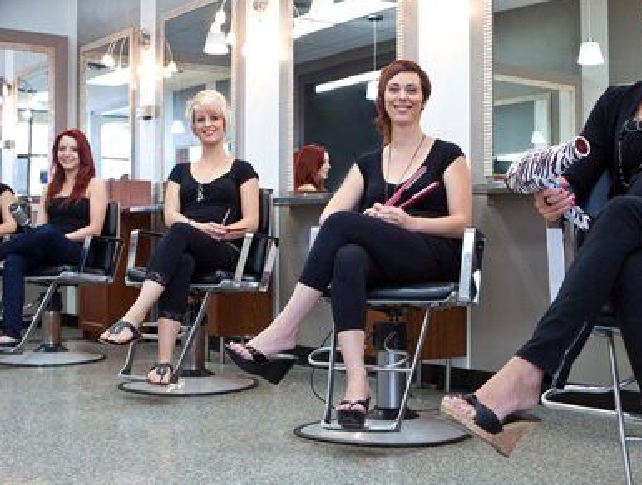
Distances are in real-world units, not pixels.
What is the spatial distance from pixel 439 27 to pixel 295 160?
1.17 m

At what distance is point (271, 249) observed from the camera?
13.0 ft

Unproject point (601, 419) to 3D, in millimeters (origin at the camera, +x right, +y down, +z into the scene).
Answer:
(971, 614, 3328)

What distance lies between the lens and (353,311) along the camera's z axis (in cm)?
278

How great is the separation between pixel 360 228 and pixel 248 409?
39.9 inches

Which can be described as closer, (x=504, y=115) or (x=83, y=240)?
(x=504, y=115)

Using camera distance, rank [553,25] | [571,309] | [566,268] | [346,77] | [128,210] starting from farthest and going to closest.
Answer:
1. [128,210]
2. [346,77]
3. [553,25]
4. [566,268]
5. [571,309]

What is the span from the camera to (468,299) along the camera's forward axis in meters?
2.75

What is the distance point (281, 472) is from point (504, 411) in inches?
34.5

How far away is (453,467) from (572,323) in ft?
3.05

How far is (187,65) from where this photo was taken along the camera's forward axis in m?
5.91

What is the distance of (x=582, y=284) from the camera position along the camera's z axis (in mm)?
1713

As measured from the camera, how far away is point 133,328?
11.6ft

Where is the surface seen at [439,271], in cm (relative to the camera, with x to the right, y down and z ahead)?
(36, 9, 290)

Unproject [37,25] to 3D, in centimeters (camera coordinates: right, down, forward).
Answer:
(-228, -174, 788)

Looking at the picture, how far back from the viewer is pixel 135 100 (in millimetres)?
6578

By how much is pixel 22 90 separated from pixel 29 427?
195 inches

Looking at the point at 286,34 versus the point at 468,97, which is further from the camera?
the point at 286,34

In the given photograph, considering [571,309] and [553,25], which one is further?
[553,25]

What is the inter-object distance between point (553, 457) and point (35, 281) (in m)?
3.08

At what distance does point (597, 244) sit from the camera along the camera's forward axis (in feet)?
5.70

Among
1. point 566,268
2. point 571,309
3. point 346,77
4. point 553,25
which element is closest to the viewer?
point 571,309

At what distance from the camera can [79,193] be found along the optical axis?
514 cm
